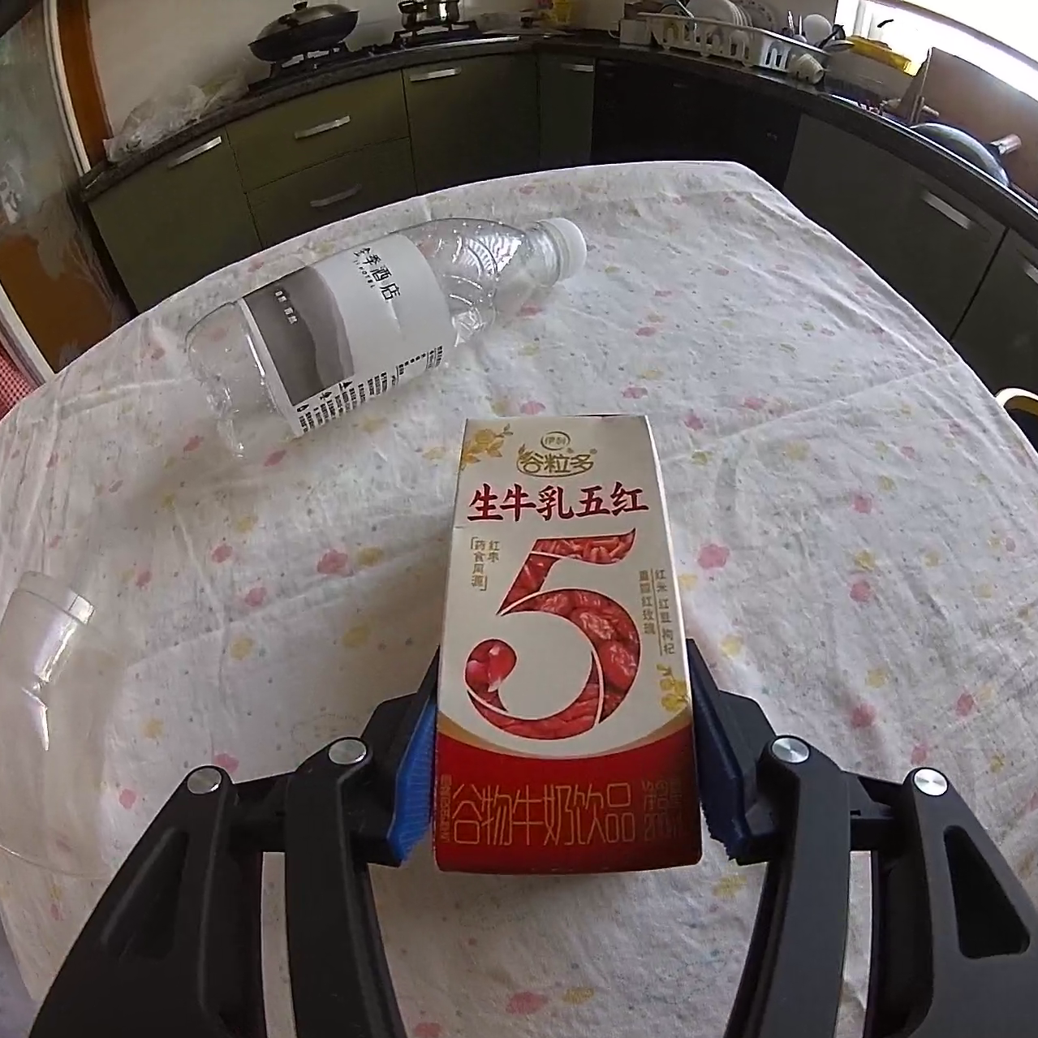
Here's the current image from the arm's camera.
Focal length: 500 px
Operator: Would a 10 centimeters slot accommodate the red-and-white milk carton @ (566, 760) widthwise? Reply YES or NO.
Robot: YES
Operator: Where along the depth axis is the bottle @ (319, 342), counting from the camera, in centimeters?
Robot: ~14.2 centimeters
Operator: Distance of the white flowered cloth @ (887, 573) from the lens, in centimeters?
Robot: ~15.1 centimeters
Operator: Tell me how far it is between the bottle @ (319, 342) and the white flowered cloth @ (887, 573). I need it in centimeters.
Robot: ~21.1 centimeters
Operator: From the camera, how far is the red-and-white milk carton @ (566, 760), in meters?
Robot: ~0.086 meters
